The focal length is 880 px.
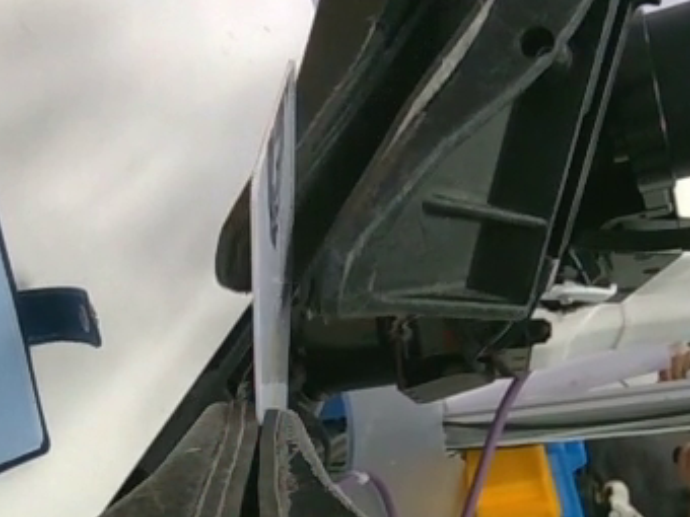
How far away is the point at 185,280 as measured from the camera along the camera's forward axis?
0.445m

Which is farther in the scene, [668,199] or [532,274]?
[668,199]

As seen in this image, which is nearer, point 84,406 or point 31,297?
point 31,297

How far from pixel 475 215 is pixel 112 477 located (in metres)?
0.222

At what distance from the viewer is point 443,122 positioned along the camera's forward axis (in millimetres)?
187

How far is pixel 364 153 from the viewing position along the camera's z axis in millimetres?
202

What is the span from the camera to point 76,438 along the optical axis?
1.111 ft

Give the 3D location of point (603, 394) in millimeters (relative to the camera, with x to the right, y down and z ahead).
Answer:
(224, 119, 775)

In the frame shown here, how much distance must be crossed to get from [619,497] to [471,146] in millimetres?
1271

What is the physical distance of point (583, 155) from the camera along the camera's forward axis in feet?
0.763

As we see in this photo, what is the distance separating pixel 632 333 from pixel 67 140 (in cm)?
29.6

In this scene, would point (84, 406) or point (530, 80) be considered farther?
point (84, 406)

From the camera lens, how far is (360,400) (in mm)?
648

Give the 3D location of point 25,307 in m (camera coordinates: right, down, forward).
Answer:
(-0.118, 0.018, 0.315)

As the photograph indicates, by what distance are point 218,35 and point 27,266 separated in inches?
9.97

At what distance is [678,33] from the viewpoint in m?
0.282

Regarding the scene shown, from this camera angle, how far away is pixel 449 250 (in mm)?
202

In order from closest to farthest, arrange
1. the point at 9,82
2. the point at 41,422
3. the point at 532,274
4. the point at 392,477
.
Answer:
1. the point at 532,274
2. the point at 41,422
3. the point at 9,82
4. the point at 392,477

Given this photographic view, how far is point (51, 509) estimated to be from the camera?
0.317 metres

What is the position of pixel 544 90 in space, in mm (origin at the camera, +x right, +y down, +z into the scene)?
(46, -39, 211)

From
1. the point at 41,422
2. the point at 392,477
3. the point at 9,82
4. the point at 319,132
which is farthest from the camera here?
the point at 392,477

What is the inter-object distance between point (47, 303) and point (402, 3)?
0.176 meters

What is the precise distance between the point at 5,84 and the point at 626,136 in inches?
9.07
